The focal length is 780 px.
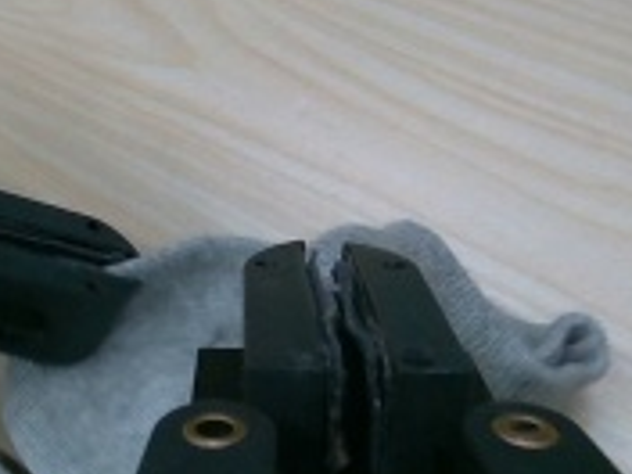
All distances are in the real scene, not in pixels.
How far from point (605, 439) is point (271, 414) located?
96 millimetres

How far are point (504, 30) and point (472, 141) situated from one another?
1.59 inches

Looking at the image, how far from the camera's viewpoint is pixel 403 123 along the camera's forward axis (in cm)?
20.3

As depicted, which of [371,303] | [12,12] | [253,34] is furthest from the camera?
[12,12]

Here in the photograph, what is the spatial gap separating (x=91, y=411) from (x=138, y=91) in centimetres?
10.5

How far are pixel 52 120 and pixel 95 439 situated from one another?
4.30 inches

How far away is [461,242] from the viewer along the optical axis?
0.180m

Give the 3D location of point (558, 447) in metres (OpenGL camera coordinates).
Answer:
(0.020, -0.018, -0.067)

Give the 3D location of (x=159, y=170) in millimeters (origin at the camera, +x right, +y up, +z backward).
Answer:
(-42, 18, -206)

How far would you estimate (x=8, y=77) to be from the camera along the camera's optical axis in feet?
0.780

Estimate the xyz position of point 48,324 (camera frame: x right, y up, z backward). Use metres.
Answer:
(-0.051, -0.017, -0.144)

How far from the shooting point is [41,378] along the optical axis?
0.516ft

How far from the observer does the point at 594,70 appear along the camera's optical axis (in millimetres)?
204

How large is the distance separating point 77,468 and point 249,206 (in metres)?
0.076

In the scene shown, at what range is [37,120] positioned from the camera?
224mm

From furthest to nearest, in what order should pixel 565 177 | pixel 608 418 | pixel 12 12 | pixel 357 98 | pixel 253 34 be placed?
pixel 12 12 > pixel 253 34 > pixel 357 98 > pixel 565 177 > pixel 608 418

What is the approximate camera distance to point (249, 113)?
0.213 m

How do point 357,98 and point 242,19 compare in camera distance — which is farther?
point 242,19

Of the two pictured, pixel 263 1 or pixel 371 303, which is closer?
pixel 371 303

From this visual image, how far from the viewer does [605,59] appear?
0.675 ft

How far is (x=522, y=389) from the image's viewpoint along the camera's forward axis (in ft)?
0.427

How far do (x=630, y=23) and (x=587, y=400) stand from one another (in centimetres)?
10.9

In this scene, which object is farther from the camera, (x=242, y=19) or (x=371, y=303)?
(x=242, y=19)
